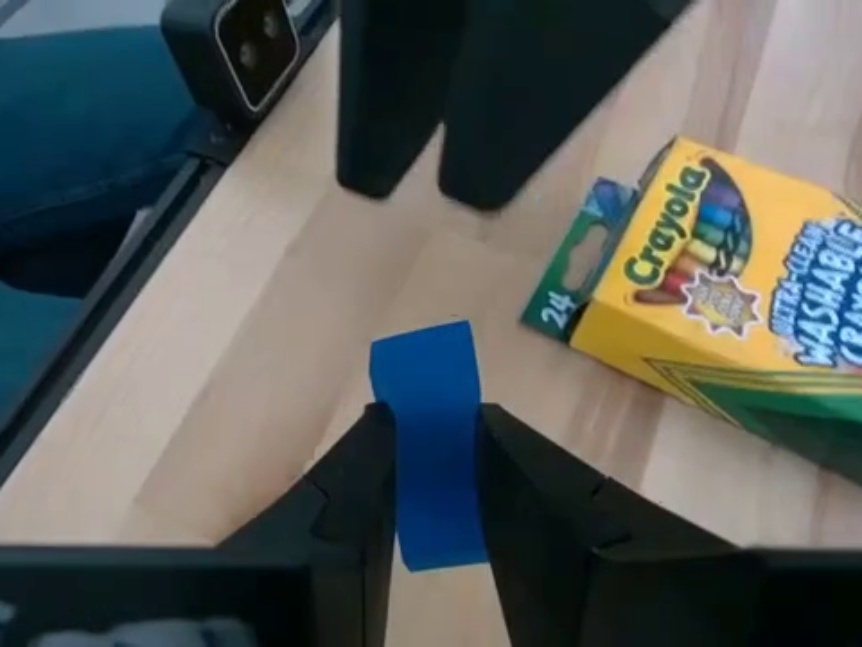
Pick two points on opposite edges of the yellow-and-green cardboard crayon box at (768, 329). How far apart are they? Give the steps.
Physical size: about 7.7 cm
Edges: (725, 419), (834, 194)
Size in the image = sqrt((834 - 725)^2 + (419 - 194)^2) = 250 px
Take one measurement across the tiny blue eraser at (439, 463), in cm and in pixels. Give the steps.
Physical size: about 4.6 cm
Edges: (417, 331), (456, 565)
Size in the image = sqrt((456 - 417)^2 + (565 - 331)^2) = 237 px
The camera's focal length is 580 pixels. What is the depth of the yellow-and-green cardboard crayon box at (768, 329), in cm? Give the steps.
Distance = focal length * physical size / size in the image = 580 * 7.7 / 250 = 17.9 cm
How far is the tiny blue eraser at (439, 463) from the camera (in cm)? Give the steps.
Distance = focal length * physical size / size in the image = 580 * 4.6 / 237 = 11.3 cm
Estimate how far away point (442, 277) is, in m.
0.207
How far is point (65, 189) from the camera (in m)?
0.540
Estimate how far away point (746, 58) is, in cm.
23.9
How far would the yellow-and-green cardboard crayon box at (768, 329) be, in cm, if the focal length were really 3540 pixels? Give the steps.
Distance = focal length * physical size / size in the image = 3540 * 7.7 / 250 = 109.0 cm
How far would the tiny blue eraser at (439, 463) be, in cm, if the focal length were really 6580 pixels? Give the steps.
Distance = focal length * physical size / size in the image = 6580 * 4.6 / 237 = 127.7 cm
